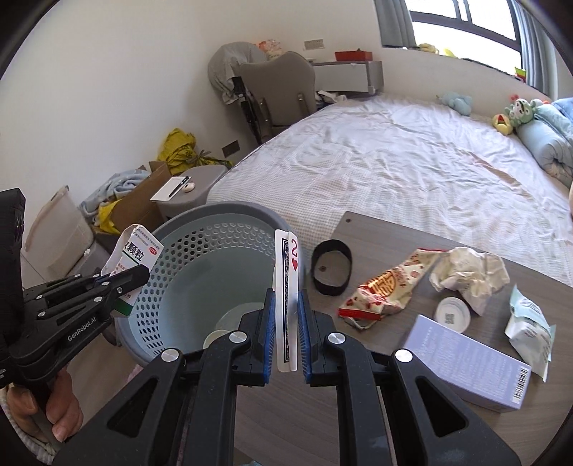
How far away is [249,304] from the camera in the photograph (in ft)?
1.606

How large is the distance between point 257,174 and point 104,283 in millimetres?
557

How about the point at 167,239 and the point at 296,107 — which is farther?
the point at 296,107

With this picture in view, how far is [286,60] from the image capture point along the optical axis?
0.863m

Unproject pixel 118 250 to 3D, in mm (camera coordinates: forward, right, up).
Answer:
(152, -150, -10)

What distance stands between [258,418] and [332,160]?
626 mm

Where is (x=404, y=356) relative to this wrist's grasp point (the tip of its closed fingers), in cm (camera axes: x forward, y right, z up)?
(-6.5, 4.2, -0.6)

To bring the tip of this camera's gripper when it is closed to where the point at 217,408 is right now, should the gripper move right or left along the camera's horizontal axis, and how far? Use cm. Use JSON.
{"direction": "left", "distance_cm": 2.0}

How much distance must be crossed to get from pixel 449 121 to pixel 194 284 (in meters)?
1.274

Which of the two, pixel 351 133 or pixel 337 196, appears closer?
pixel 337 196

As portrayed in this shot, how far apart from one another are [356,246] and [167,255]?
0.300 meters

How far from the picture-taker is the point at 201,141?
53.26 inches

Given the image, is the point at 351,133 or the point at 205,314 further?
the point at 351,133

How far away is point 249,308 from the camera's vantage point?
0.481m

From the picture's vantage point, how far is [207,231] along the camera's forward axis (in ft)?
1.178

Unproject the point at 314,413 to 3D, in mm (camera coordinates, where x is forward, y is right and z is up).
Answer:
(142, 23, -147)

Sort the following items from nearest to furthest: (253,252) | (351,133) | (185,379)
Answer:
(185,379)
(253,252)
(351,133)

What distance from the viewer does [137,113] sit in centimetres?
90.9

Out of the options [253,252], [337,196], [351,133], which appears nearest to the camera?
[253,252]

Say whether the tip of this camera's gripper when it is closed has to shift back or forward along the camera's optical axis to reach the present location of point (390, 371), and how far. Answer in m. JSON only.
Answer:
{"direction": "back", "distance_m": 0.067}

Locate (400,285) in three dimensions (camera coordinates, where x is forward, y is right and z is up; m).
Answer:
(0.192, 0.112, -0.045)

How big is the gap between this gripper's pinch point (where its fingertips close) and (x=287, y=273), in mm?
17

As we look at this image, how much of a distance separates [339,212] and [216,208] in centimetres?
24.8

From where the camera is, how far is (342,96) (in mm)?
1114

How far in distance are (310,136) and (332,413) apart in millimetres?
827

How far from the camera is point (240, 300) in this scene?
0.482 metres

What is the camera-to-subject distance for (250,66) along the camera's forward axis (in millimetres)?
957
